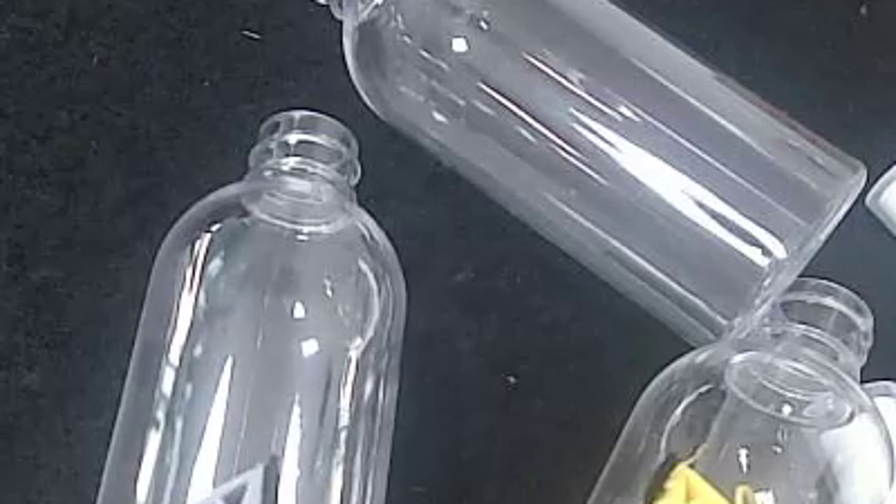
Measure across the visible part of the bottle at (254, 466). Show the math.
Physical size ≈ 4.7 cm
Edge pixels: (111, 451), (383, 481)
Size in pixels = √((383 − 111)² + (481 − 451)²) = 274 px
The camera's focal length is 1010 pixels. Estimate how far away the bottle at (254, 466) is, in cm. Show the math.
Distance = focal length × physical size ÷ size in pixels = 1010 × 4.7 ÷ 274 = 17.3 cm
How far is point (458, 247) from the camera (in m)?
0.206
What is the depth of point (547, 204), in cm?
19.5
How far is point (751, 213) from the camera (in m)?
0.174
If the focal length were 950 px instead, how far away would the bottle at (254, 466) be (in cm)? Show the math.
Distance = focal length × physical size ÷ size in pixels = 950 × 4.7 ÷ 274 = 16.3 cm
